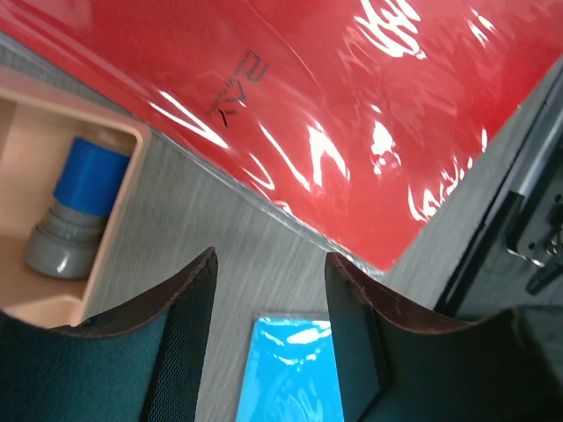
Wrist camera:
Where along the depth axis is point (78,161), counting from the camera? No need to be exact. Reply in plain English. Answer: The distance between the lens and point (78,161) is 155 mm.
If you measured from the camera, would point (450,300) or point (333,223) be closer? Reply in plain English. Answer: Of the two, point (450,300) and point (333,223), the one nearest the camera is point (333,223).
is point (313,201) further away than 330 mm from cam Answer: no
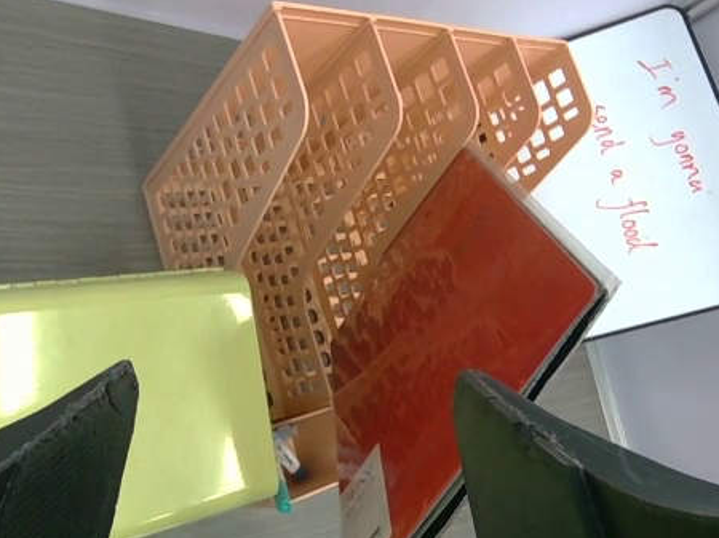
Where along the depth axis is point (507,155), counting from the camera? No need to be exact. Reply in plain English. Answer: The distance between the lens and point (507,155) is 566 mm.
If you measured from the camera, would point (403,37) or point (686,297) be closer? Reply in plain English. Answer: Of the two, point (403,37) and point (686,297), the one nearest the camera is point (403,37).
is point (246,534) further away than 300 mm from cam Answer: yes
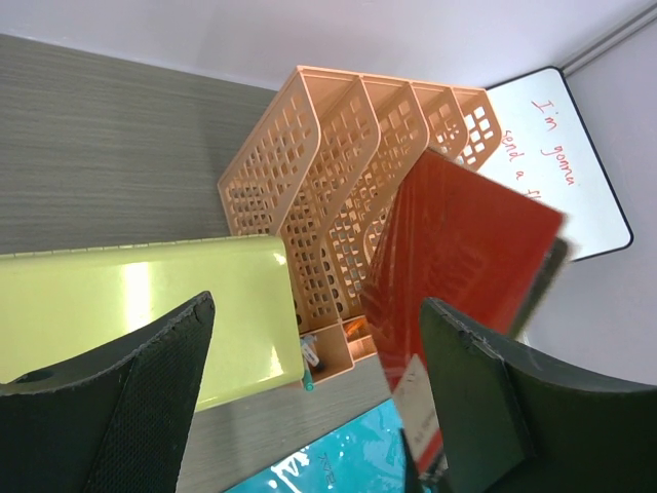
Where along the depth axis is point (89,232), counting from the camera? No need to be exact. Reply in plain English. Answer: The distance between the lens and point (89,232) is 505 mm.
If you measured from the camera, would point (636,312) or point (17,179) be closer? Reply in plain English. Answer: Of the two, point (636,312) and point (17,179), the one nearest the camera is point (17,179).
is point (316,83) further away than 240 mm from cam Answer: yes
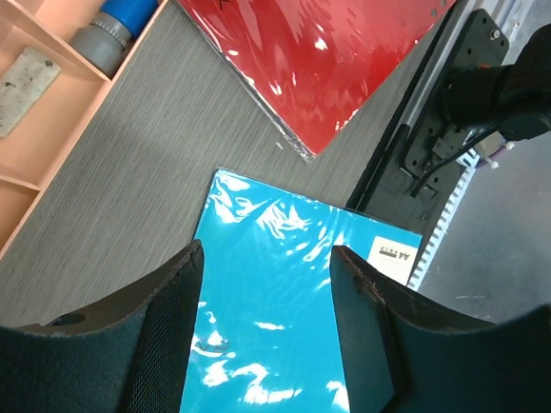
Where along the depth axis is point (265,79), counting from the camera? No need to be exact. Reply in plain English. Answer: The distance between the lens and point (265,79) is 316 mm.
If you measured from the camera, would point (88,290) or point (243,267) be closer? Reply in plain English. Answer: Of the two, point (88,290) and point (243,267), the one nearest the camera is point (88,290).
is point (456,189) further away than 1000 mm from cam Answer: no
